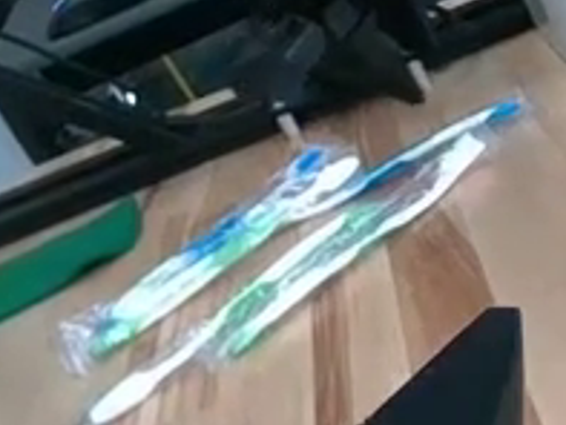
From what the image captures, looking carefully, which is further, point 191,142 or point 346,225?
point 191,142

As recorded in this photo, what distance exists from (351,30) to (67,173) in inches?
14.97

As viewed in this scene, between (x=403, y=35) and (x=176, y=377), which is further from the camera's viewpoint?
(x=403, y=35)

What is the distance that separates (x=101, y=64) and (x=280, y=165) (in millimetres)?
517

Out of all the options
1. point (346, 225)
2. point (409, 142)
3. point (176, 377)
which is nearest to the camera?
point (176, 377)

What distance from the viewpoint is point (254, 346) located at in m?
0.479

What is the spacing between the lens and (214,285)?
1.821 ft

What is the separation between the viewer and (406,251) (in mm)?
492

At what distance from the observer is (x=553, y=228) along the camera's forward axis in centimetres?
44.5

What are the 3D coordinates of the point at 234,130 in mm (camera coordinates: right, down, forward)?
(-34, -64, 755)

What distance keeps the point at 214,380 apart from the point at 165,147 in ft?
1.083

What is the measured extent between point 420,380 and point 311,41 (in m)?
0.424

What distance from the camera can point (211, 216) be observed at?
0.656 meters

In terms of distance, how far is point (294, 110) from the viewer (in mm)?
734

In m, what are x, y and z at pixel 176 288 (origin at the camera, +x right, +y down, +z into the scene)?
(-0.056, 0.043, 0.559)

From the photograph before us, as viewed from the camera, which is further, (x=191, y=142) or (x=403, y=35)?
(x=191, y=142)

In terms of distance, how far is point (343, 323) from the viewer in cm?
45.9

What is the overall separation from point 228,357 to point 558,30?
12.27 inches

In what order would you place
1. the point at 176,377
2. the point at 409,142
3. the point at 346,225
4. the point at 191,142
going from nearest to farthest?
the point at 176,377 < the point at 346,225 < the point at 409,142 < the point at 191,142

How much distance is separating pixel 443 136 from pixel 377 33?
0.292 ft

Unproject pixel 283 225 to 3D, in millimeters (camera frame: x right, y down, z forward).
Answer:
(2, 8, 580)

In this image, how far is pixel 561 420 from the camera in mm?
329

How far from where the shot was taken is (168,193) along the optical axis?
2.404 feet
